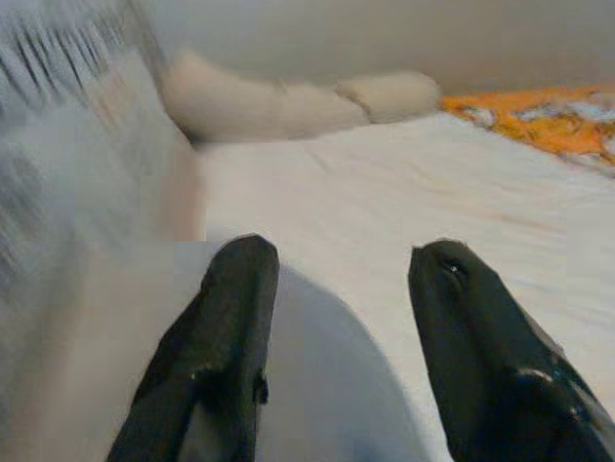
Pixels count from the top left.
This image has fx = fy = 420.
[request] Distance of the point at (476, 117) from the lens, in mm? Tell me briefly.
[reply] 1035 mm.
[request] From this vantage point, how far off is the point at (611, 324), in mm? Tell me briefly.
[reply] 435 mm, roughly.
[request] Say whether the point at (504, 304) sits closer to the lens than the point at (336, 137) does. Answer yes or no.
[reply] Yes.
[request] What's the range from the camera to the point at (205, 221), in mm? Tell me briefly.
[reply] Approximately 658 mm.
[request] Estimate the distance that separates the point at (205, 221) and the point at (476, 117). (Unit: mm) Tell me briefly.
[reply] Best guess: 740 mm.
[request] distance camera the point at (132, 179)
(Unit: mm) Tell me briefly.
[reply] Roughly 481 mm from the viewpoint.
[request] I'd like the distance from the camera to the point at (56, 194). (Unit: mm) Answer in a sentence.
[reply] Its depth is about 302 mm.
